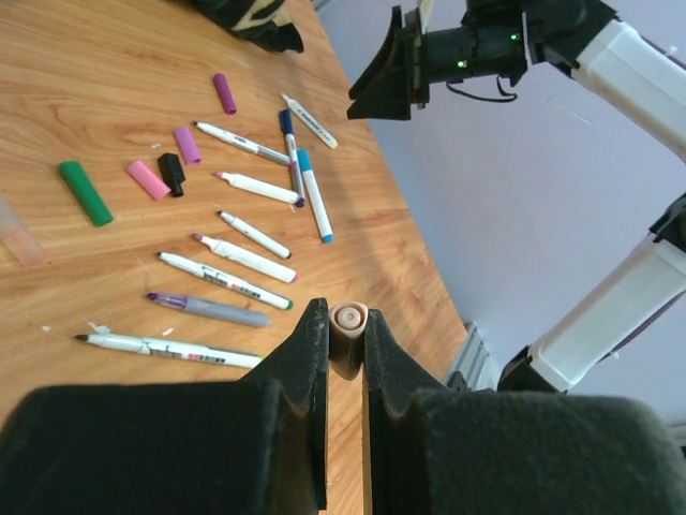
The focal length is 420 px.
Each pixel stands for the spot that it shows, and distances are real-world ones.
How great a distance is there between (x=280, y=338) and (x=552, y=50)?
403 mm

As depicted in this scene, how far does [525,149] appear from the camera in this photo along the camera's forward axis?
0.747 metres

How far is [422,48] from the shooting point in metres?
0.452

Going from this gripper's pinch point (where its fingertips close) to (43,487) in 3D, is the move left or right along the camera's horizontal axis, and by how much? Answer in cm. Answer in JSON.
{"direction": "left", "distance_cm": 2.1}

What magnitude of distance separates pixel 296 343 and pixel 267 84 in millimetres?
493

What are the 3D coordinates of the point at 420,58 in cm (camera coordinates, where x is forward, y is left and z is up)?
(45.8, -7.8, 22.3)

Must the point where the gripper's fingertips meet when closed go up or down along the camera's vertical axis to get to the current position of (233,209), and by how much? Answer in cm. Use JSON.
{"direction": "up", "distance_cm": 6.5}

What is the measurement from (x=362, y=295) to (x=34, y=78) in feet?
1.198

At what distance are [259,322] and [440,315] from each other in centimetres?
43.0

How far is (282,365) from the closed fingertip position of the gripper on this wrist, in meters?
0.062

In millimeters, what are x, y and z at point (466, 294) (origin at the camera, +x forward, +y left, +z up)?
(843, -236, -67)

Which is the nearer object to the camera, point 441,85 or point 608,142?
point 608,142

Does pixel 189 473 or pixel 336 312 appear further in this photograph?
pixel 336 312

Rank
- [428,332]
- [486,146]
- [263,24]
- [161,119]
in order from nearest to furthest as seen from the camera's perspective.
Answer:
[161,119] < [263,24] < [428,332] < [486,146]

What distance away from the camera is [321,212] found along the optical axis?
1.599 feet

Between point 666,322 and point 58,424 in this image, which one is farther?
point 666,322

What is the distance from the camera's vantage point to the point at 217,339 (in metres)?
0.304

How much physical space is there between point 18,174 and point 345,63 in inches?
28.88

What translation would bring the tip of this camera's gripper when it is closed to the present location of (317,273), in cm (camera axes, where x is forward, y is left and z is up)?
(29.8, 3.3, 0.6)

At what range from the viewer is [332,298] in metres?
0.453

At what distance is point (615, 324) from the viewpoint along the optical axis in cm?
44.7

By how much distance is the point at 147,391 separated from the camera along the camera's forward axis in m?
0.034

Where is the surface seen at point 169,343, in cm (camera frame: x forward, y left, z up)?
(26.2, 11.3, -5.2)

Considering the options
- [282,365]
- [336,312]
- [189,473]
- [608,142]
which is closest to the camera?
[189,473]

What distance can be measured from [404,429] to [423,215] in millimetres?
821

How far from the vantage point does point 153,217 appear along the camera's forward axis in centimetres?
30.1

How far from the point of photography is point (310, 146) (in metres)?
0.553
